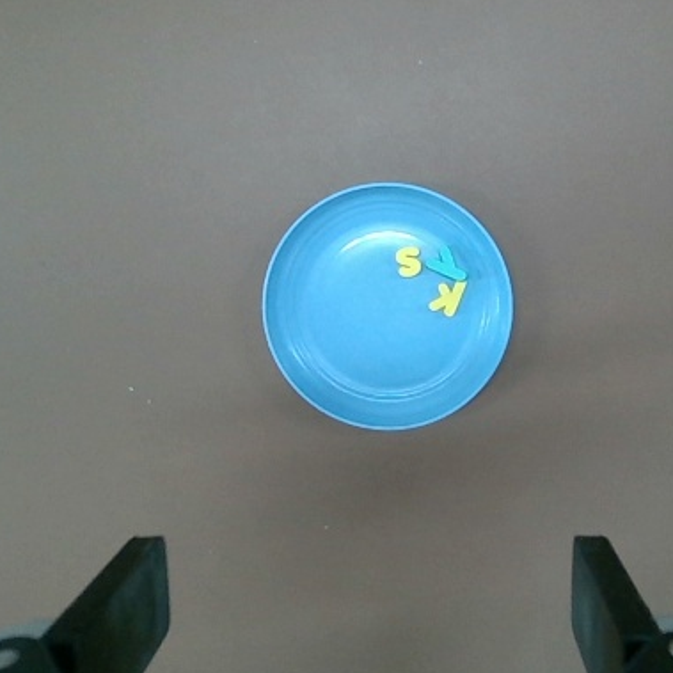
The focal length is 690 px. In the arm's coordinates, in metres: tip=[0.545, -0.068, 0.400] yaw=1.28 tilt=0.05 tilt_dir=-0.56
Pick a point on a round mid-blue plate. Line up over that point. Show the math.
Round mid-blue plate: pixel (387, 292)
Spot straight below the gripper: (410, 300)
Gap right in the picture ≈ -0.018 m
Gap up in the picture ≈ 0.007 m
Picture right, in the arm's axes = (cos(yaw), sin(yaw)) = (cos(1.28), sin(1.28)) = (0.287, 0.958)
Picture up, in the arm's axes = (-sin(yaw), cos(yaw)) = (-0.958, 0.287)
Move = gap right · picture right + gap up · picture up = -0.018 · (0.287, 0.958) + 0.007 · (-0.958, 0.287) = (-0.012, -0.015) m
Target = tip + move = (0.545, -0.068) + (-0.012, -0.015) = (0.533, -0.083) m
Length of the move = √((-0.012)² + (-0.015)²) = 0.019 m
Lined up before moving (within 0.02 m)? 0.019 < 0.02, so yes
